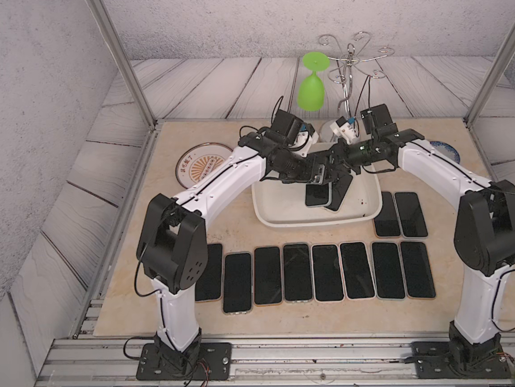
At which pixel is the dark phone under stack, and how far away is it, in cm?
(386, 223), 96.6 cm
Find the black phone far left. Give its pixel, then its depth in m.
(237, 271), 0.878 m
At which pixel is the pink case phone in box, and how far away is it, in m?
(408, 203), 1.006 m
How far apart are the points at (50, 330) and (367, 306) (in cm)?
73.5
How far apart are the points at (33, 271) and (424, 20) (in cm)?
115.9
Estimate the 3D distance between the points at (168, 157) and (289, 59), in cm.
51.7
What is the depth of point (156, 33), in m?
1.01
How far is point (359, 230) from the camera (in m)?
0.95
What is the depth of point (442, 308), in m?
0.82
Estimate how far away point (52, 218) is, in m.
0.77
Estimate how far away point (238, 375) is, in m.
0.74
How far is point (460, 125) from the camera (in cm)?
122.9
